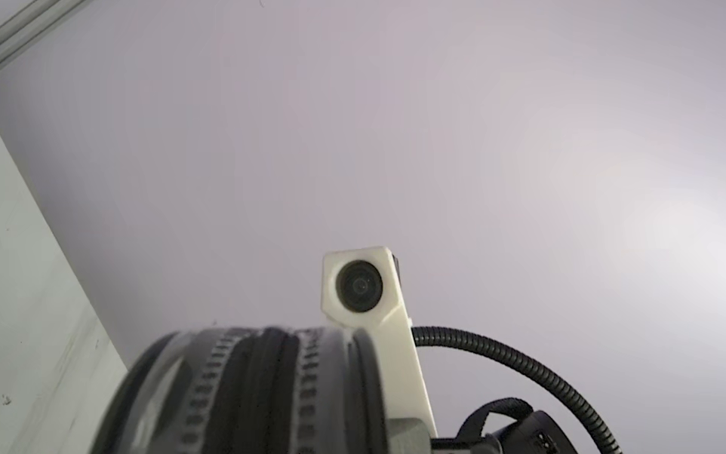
(1) Work out how far the spot at pixel x=62, y=411 is from the camera's viewpoint. Report lengths in centimetres.
Solution: 49.3 cm
(2) Report the depth value at the spot at pixel x=69, y=418. Report lengths in centimetres.
Solution: 49.9 cm
(3) Tell me how far into the scene the spot at pixel x=41, y=179 sits, measured from the camera. Report lengths in centimetres.
Solution: 68.3 cm
(4) Is the spot at pixel x=466, y=213 in excess of 50 cm from the lens?
Solution: Yes
(5) Please tell me the depth of the spot at pixel x=660, y=8 as seen from the camera. Report lengths in centimetres.
Solution: 68.4 cm
(6) Work out how far the spot at pixel x=0, y=240 is from the camera's viewpoint. Report lengths in centimetres.
Solution: 53.0 cm
